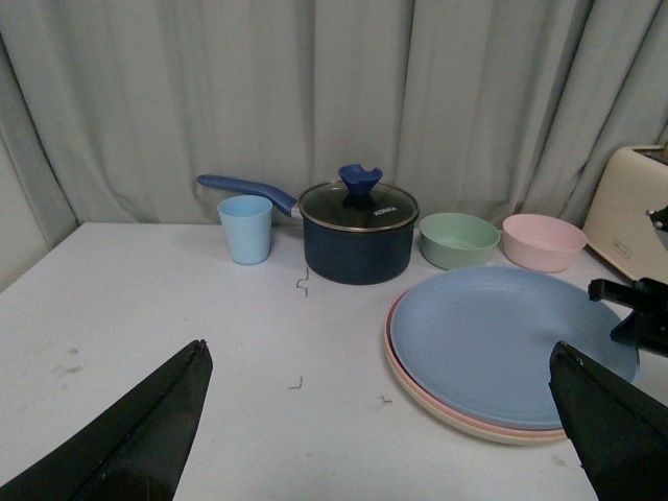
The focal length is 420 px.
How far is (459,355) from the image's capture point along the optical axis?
17.49 inches

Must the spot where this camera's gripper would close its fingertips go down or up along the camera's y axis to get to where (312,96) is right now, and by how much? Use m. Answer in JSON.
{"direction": "up", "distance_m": 0.246}

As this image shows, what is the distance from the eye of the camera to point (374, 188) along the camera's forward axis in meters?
0.606

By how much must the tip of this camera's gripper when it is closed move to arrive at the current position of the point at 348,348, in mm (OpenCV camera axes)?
(7, 80, 361)

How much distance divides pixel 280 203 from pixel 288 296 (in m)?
0.148

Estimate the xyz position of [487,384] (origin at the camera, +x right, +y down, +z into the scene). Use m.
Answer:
(0.153, 0.127, 0.411)

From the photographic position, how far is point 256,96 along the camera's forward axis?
57.5 centimetres

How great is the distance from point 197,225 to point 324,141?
270 mm

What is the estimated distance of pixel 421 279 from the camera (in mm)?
587

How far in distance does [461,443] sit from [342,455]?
0.105 m

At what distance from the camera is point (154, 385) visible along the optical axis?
81 millimetres

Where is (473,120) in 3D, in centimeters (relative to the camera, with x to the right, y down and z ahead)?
(20.2, -19.8, 60.2)

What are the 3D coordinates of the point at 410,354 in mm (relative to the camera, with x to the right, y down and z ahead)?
(81, 103, 442)

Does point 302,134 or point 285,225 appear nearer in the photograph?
point 302,134

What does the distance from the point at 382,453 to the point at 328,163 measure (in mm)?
422

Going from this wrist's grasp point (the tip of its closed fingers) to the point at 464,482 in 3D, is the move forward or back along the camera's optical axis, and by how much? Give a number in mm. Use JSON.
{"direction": "forward", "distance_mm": 230}

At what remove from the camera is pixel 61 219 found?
66.1cm

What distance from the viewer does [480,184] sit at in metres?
0.668

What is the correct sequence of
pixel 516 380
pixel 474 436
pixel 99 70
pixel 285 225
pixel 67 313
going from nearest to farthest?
1. pixel 474 436
2. pixel 516 380
3. pixel 67 313
4. pixel 99 70
5. pixel 285 225

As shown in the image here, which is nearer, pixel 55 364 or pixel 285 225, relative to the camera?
pixel 55 364

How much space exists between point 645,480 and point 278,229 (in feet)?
2.163

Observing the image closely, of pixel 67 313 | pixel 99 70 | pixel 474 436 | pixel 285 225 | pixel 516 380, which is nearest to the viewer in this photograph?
pixel 474 436

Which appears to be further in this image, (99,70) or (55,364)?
(99,70)

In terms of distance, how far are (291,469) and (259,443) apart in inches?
1.51

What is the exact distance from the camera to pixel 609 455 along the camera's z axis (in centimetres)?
8.1

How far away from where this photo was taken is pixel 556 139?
2.026ft

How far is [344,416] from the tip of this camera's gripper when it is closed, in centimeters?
31.1
